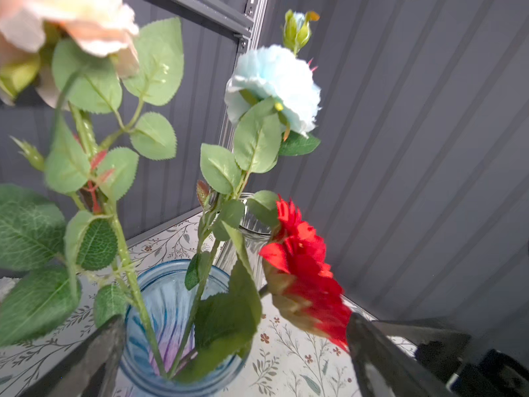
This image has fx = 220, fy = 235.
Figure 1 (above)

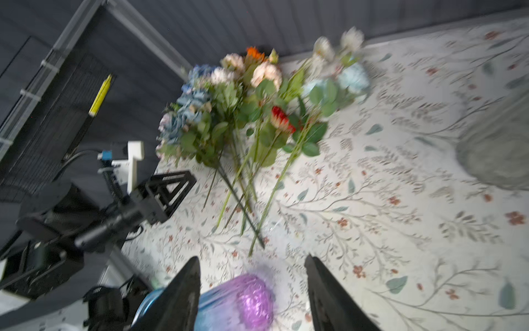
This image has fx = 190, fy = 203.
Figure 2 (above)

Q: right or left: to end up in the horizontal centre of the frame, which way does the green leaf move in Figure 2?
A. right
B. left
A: B
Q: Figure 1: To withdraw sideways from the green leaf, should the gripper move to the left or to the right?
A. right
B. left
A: A
